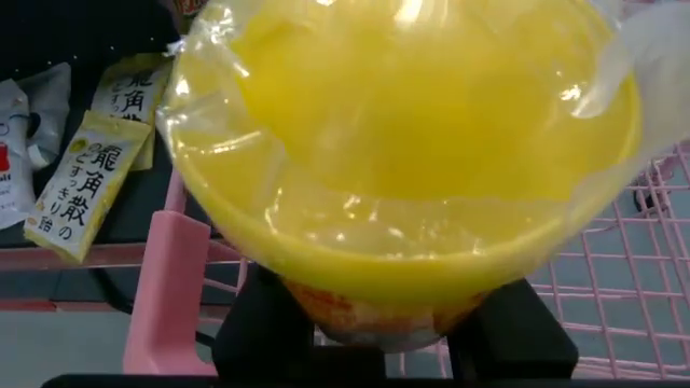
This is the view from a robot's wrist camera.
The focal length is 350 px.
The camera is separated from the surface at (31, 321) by 1.06 meters.
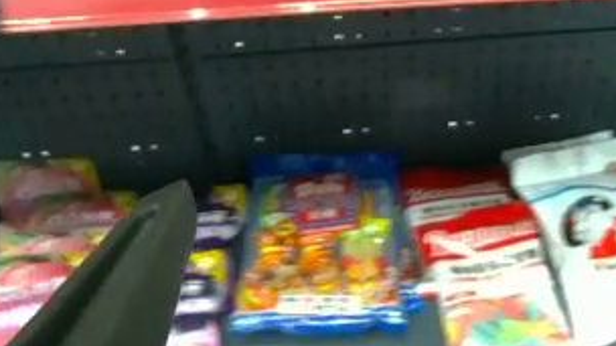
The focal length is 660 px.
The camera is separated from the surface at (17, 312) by 0.66 meters.
